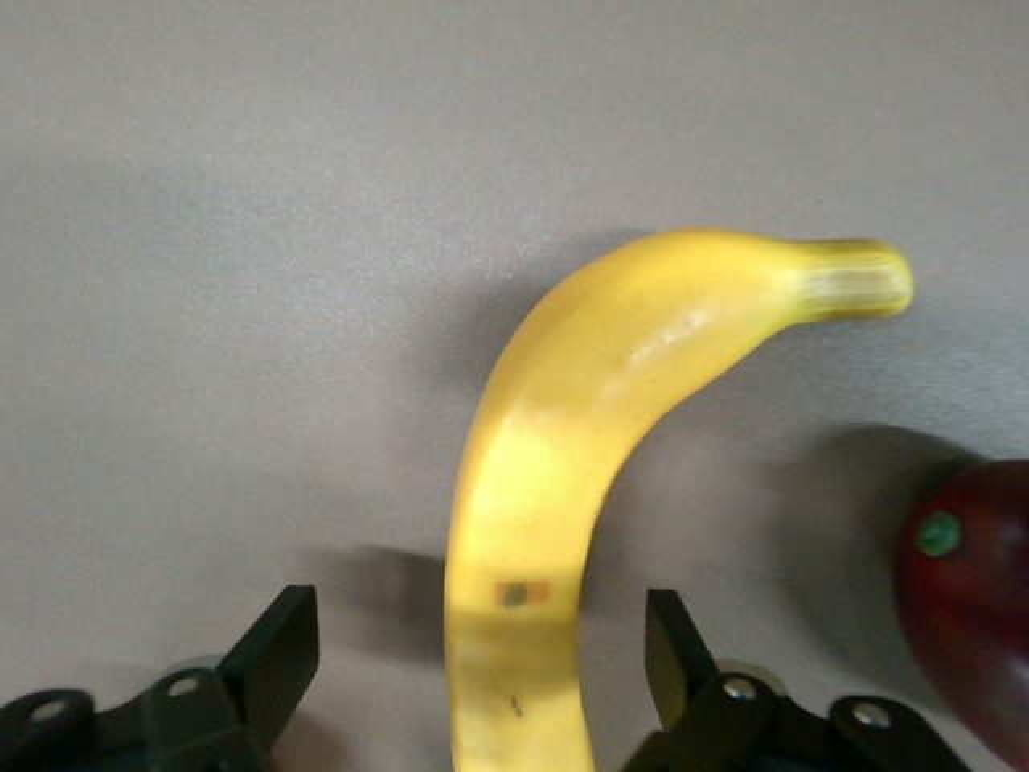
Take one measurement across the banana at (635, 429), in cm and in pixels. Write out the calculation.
Physical span ≈ 12.6 cm
Opposite edges: (450, 703), (765, 238)
Apparent span = √((765 - 450)² + (703 - 238)²) = 562 px
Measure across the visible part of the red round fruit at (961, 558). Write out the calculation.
Physical span ≈ 5.4 cm
Opposite edges: (961, 472), (961, 719)
Apparent span = 719 - 472 = 247 px
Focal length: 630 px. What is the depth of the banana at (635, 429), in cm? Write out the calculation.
Depth = focal length × physical span / apparent span = 630 × 12.6 / 562 = 14.1 cm
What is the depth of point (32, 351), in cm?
17.9
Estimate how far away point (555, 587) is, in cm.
13.6
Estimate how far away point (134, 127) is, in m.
0.17
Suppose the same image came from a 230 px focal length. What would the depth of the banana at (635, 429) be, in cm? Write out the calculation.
Depth = focal length × physical span / apparent span = 230 × 12.6 / 562 = 5.2 cm
